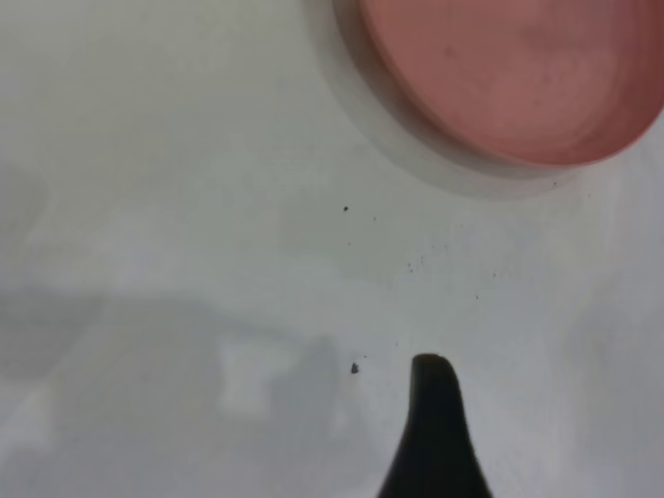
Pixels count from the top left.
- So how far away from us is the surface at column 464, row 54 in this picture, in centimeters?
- 32.5 centimeters.
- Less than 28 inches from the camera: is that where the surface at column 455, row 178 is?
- Yes.
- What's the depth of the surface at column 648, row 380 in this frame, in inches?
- 13.8 inches.
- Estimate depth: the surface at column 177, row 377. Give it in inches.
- 10.2 inches.
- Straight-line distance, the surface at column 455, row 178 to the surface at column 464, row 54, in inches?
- 2.5 inches.
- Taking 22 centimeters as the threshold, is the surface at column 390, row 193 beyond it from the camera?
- Yes.
